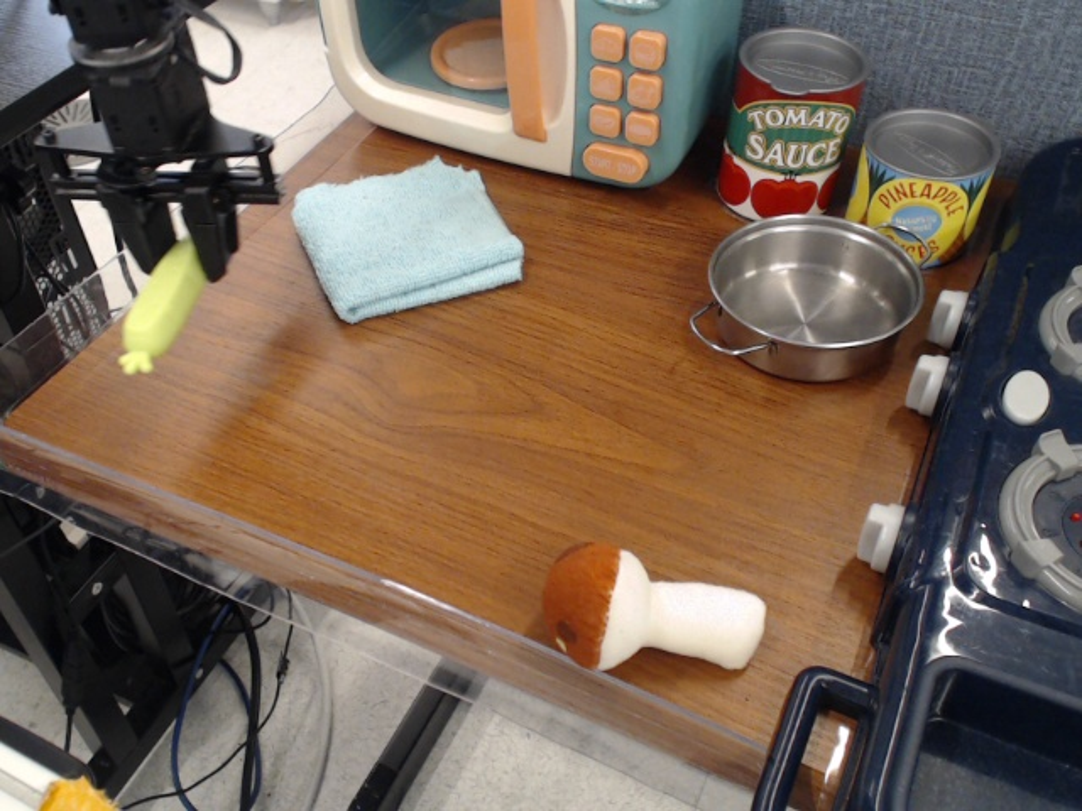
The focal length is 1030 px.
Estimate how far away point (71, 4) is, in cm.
39.1
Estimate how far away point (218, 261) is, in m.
0.471
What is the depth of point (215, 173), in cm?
44.8
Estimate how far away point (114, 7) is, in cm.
39.3
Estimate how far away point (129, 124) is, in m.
0.427
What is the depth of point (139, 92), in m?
0.416
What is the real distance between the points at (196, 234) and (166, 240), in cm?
3.8
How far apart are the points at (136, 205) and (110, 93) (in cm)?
5.5
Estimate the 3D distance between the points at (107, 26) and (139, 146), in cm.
5.2
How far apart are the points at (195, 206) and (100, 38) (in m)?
0.077
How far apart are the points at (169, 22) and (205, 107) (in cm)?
4.3
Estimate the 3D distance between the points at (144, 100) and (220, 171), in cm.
4.5
